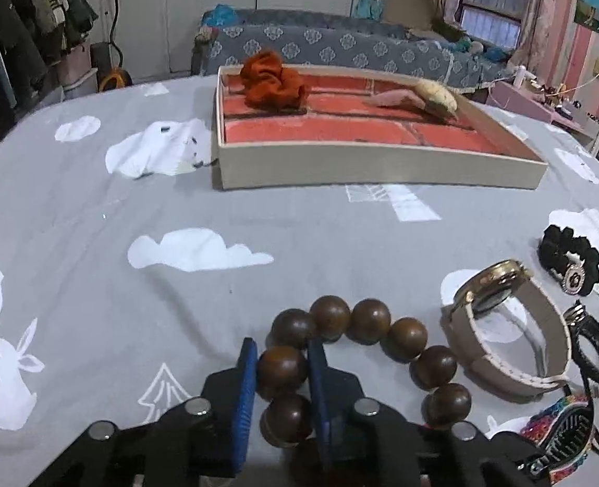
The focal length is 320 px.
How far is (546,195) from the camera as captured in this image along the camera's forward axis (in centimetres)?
28.5

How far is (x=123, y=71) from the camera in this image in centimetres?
242.6

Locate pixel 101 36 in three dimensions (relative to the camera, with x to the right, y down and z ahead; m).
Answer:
(-1.929, -2.134, 2.272)

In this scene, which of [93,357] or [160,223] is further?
[160,223]

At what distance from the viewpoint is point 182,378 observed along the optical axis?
124 mm

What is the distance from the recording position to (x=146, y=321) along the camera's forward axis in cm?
14.1

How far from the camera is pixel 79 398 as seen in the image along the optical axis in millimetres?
106

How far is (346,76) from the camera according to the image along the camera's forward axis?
1.343 feet

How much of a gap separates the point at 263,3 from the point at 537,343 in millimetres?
3625

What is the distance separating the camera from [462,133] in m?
0.360

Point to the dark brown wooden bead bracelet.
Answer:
(363,363)

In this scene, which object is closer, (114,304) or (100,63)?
(114,304)

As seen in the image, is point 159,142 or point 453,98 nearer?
point 159,142

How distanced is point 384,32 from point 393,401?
11.455ft

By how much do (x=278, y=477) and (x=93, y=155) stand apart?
294 mm

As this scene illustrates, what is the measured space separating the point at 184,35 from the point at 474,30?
10.175ft

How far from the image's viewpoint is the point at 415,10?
9.273 ft

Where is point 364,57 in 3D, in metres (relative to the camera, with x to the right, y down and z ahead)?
(0.340, -0.952, 1.420)
